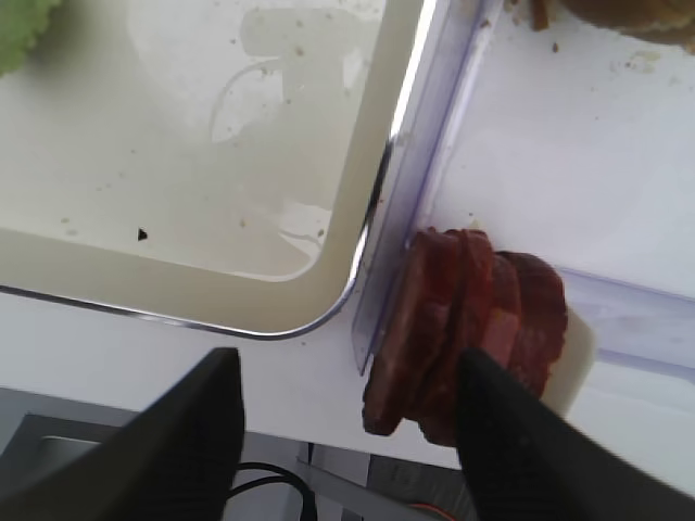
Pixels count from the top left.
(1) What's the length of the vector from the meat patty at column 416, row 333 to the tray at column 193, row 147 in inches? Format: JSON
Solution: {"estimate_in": 3.9}
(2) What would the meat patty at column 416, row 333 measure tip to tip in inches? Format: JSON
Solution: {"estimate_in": 2.3}
